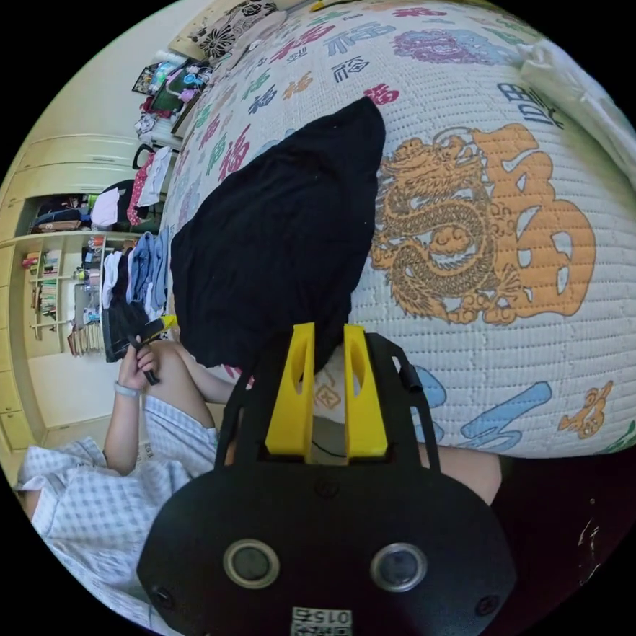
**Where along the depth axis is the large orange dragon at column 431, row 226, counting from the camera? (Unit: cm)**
~12.4 cm.

